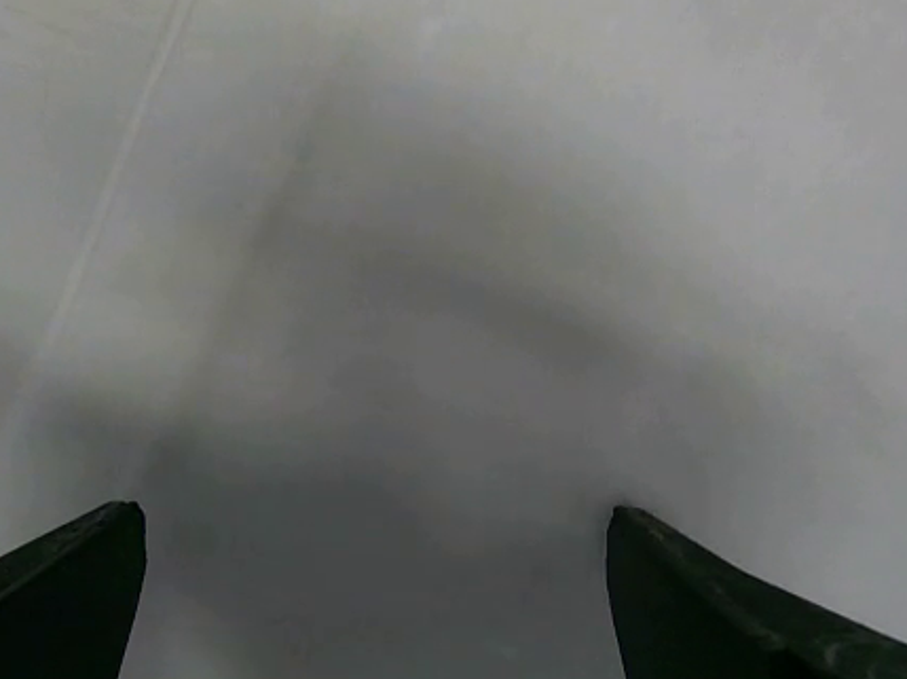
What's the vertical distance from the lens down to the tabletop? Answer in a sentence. It's 14.5 cm up.
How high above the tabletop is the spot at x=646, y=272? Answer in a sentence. It's 0.0 cm up.
